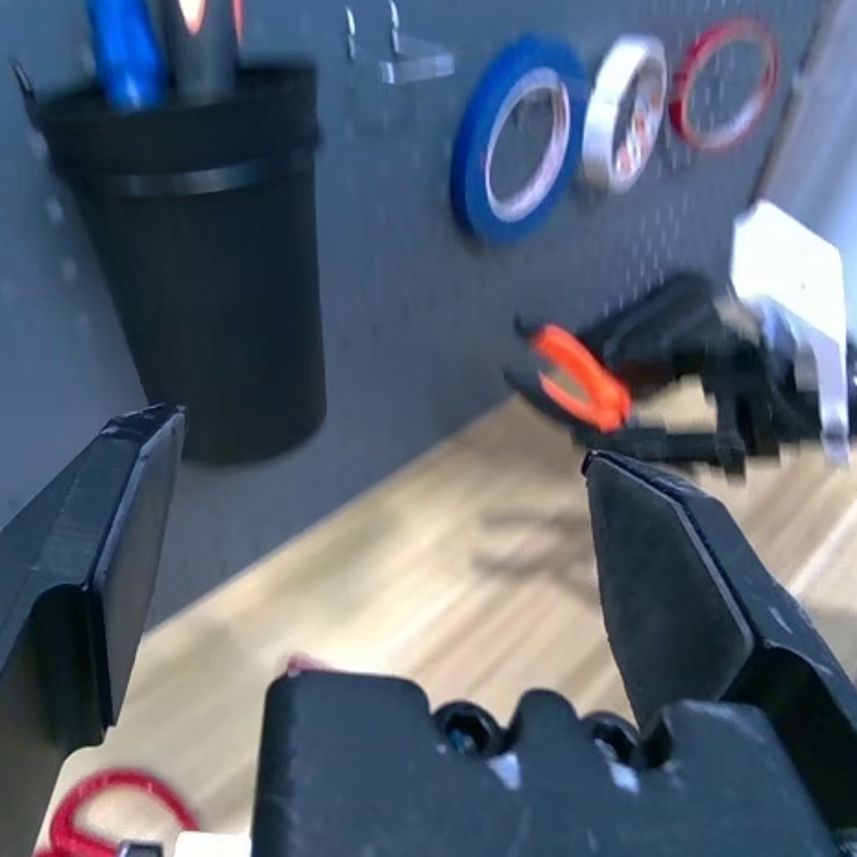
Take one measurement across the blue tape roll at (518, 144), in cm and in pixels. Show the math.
Actual size: about 12.2 cm
Edges: (479, 236), (563, 41)
Apparent size = sqrt((563 - 479)^2 + (236 - 41)^2) = 212 px
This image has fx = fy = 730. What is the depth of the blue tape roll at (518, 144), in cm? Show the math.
Depth = focal length * actual size / apparent size = 730 * 12.2 / 212 = 42.0 cm
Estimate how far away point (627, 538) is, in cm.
10.7
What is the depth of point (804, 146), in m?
0.723
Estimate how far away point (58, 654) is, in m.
0.085
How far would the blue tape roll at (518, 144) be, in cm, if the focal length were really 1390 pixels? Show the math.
Depth = focal length * actual size / apparent size = 1390 * 12.2 / 212 = 80.0 cm
